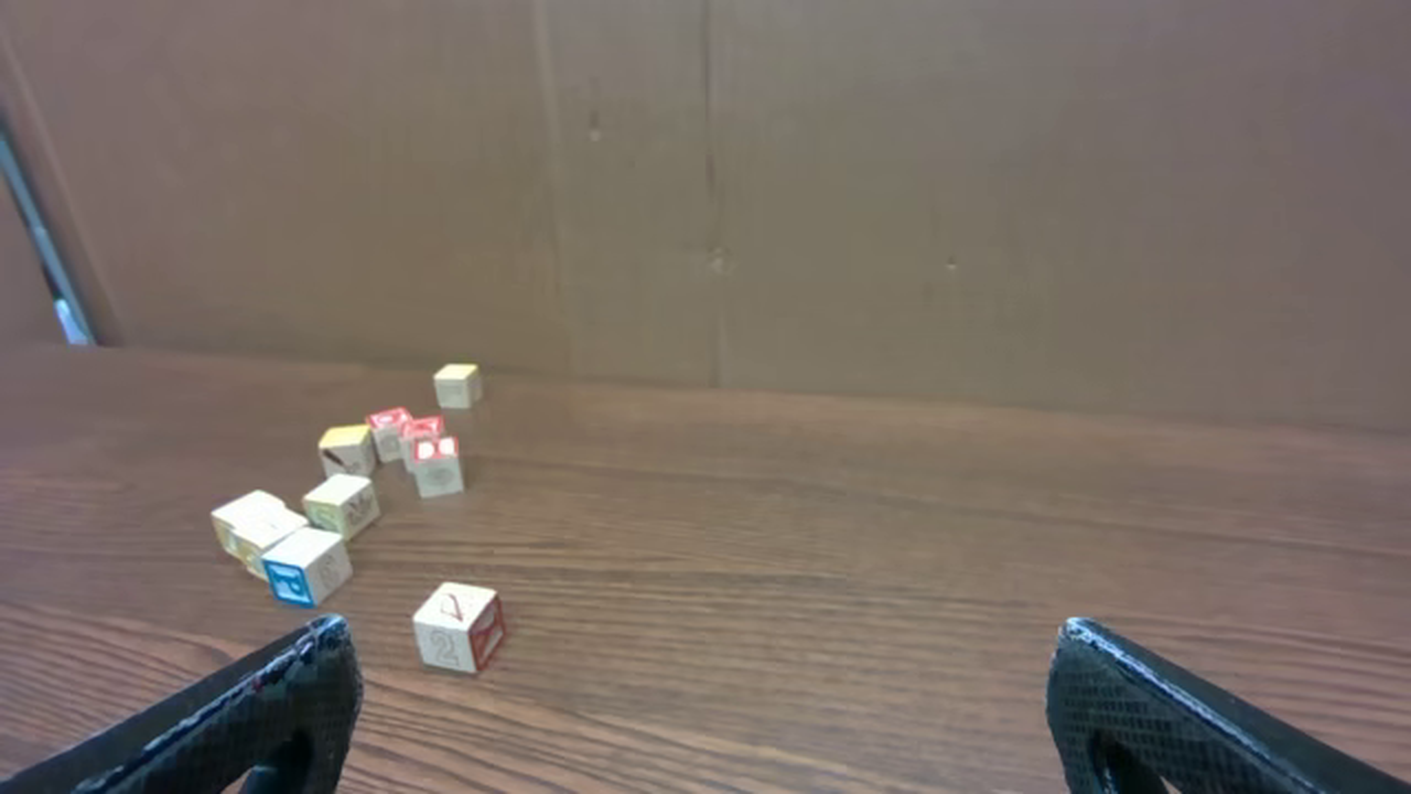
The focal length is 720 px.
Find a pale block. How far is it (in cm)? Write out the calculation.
Pixel: (457, 620)
Edges: (414, 620), (503, 635)
Apparent span = sqrt((503 - 414)^2 + (635 - 620)^2) = 90 px
Actual span: about 4.5 cm
Distance from the camera = focal length * actual span / apparent span = 720 * 4.5 / 90 = 36.0 cm
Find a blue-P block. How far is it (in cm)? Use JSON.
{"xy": [287, 576], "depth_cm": 39.2}
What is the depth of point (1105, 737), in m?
0.082
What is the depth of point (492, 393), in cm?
66.9
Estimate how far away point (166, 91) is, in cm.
71.1
